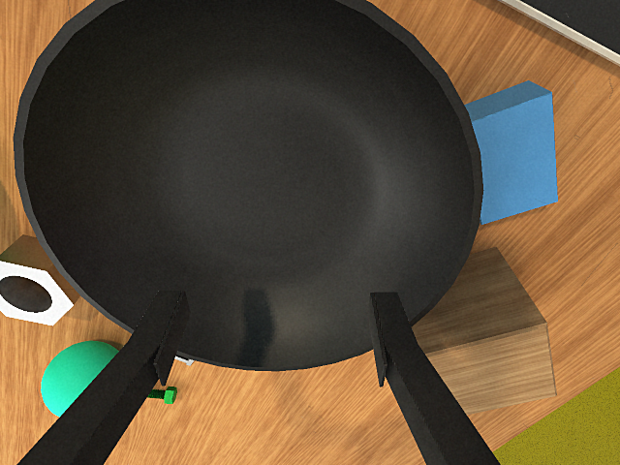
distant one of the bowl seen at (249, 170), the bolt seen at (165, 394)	the bolt
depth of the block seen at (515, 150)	5.5 inches
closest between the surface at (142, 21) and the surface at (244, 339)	the surface at (142, 21)
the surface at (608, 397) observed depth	62.0 inches
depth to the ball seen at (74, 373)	7.9 inches
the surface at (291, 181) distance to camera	6.5 inches
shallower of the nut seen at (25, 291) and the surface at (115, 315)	the surface at (115, 315)
